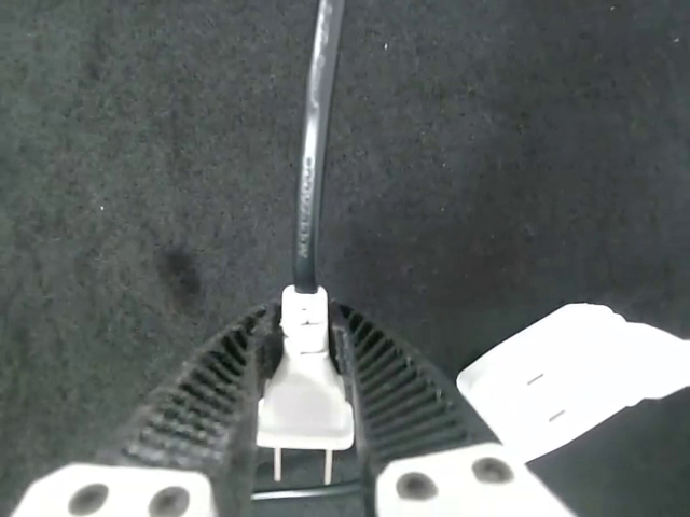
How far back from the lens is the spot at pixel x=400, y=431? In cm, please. 8.9 centimeters
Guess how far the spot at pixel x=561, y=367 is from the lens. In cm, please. 14.6 centimeters
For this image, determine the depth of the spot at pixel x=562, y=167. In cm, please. 15.7 centimeters
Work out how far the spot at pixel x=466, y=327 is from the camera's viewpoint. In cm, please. 15.6 centimeters
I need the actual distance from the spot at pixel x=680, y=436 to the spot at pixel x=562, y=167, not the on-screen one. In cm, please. 9.2 centimeters
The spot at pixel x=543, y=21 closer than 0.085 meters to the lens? No
